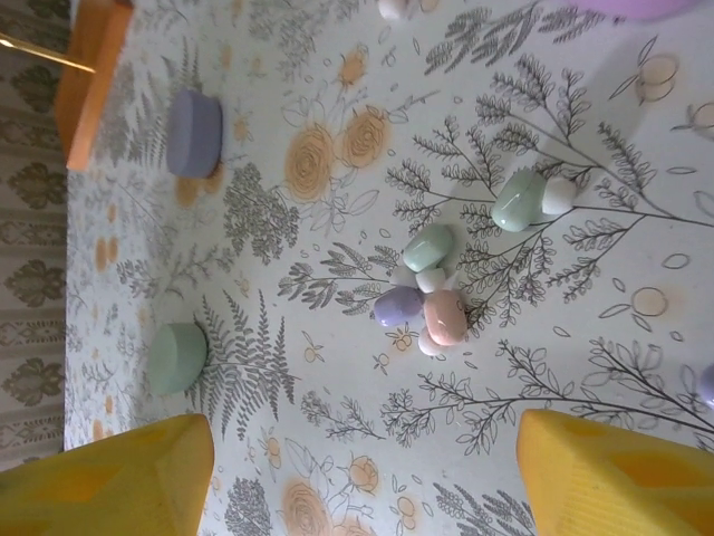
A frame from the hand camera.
[request] gripper aperture needed for the bluish-lilac case at (193, 132) (centimeters)? Digits only.
[reply] 3.9
[request] length the bluish-lilac case at (193, 132) please
In centimeters, please. Digits only.
[reply] 5.8
[request] Range to the mint case at (179, 357) (centimeters)? Digits only.
[reply] 29.4
